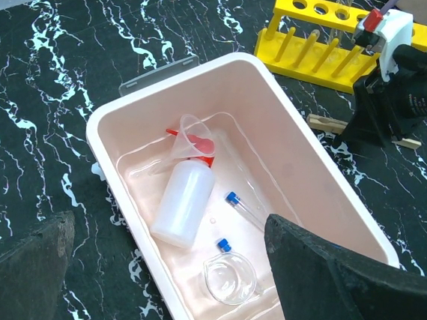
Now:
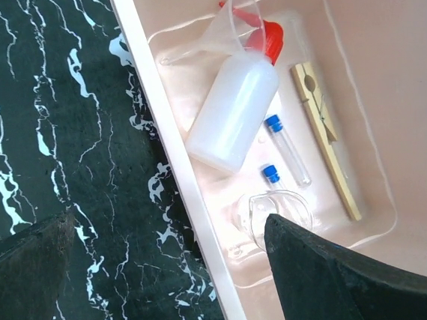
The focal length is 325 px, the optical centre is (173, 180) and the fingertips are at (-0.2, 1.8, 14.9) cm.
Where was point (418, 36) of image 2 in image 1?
[288, 136]
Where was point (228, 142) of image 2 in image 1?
[181, 221]
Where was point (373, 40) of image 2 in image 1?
[268, 141]
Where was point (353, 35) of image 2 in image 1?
[257, 139]
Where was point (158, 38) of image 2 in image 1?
[124, 159]
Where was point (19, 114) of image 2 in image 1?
[25, 225]
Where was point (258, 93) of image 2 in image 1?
[200, 185]
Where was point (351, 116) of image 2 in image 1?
[273, 194]
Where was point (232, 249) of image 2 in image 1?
[201, 315]
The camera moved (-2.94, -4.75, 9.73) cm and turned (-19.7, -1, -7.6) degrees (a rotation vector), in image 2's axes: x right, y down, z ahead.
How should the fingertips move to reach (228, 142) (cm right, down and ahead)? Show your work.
Match in image 1: (181, 221)
Lens distortion: small
With the camera's turn undone = (181, 221) rotated by (19.7, 1, 7.6) degrees = (189, 109)
Shift in x = 189 - 228 = -39 px
Pixels from centre = 189 - 173 = 16 px
Depth = (focal length * move right - pixels from centre * move ahead) / shift = (325 * (-2.94) - 16 * 9.73) / (-39) = (-955.5 - 155.68) / (-39) = -1111.18 / (-39) = 28.5 cm
Right of the camera = (x - centre x) * depth / focal length = (228 - 173) * 28.5 / 325 = 4.8 cm
Down from the camera = (y - centre y) * depth / focal length = (142 - 180) * 28.5 / 325 = -3.3 cm
Offset = (right, down, depth) - fingertips = (4.8, -3.3, 28.5) - (-0.2, 1.8, 14.9) = (5.0, -5.1, 13.6) cm
Between the fingers? no
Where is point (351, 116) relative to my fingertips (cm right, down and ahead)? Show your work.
Match in image 1: (273, 194)
Lens distortion: small
With the camera's turn undone = (273, 194) rotated by (19.7, 1, 7.6) degrees = (288, 94)
Shift in x = 288 - 351 = -63 px
Pixels from centre = 288 - 173 = 115 px
Depth = (focal length * move right - pixels from centre * move ahead) / shift = (325 * (-2.94) - 115 * 9.73) / (-63) = (-955.5 - 1118.95) / (-63) = -2074.45 / (-63) = 32.9 cm
Right of the camera ≈ 18.2 cm
Down from the camera ≈ -6.5 cm
Offset = (right, down, depth) - fingertips = (18.2, -6.5, 32.9) - (-0.2, 1.8, 14.9) = (18.4, -8.3, 18.0) cm
Between the fingers? no
